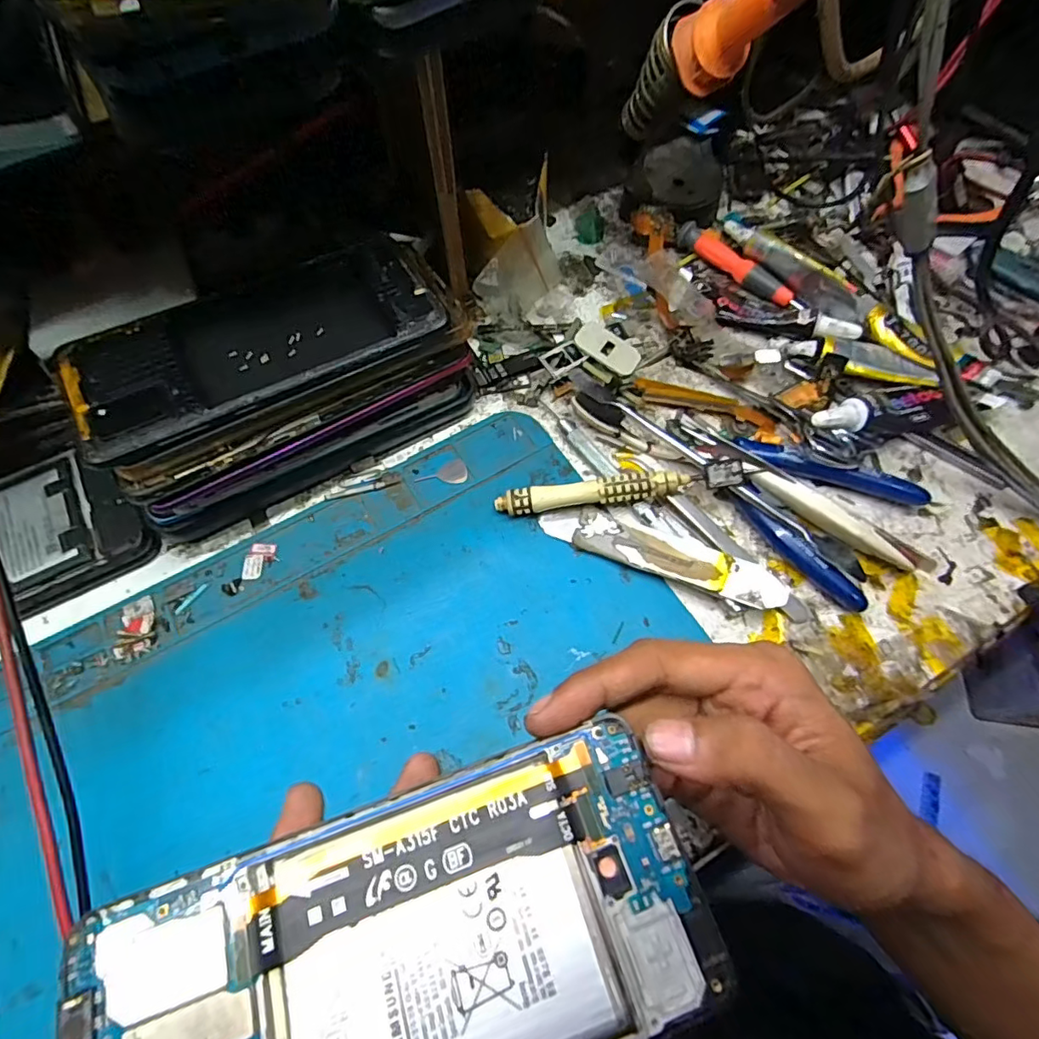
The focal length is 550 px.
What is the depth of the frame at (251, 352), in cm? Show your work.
Edges: (71, 417), (436, 287)
Actual size across the view: about 17.0 cm
Apparent size = sqrt((436 - 71)^2 + (417 - 287)^2) = 387 px
Depth = focal length * actual size / apparent size = 550 * 17.0 / 387 = 24.2 cm
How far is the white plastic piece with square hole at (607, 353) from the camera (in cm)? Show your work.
Edges: (578, 329), (636, 369)
Actual size across the view: about 4.1 cm
Apparent size = sqrt((636 - 578)^2 + (369 - 329)^2) = 70 px
Depth = focal length * actual size / apparent size = 550 * 4.1 / 70 = 32.2 cm
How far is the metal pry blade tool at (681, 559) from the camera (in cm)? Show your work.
Edges: (542, 518), (786, 604)
Actual size across the view: about 12.3 cm
Apparent size = sqrt((786 - 542)^2 + (604 - 518)^2) = 259 px
Depth = focal length * actual size / apparent size = 550 * 12.3 / 259 = 26.1 cm
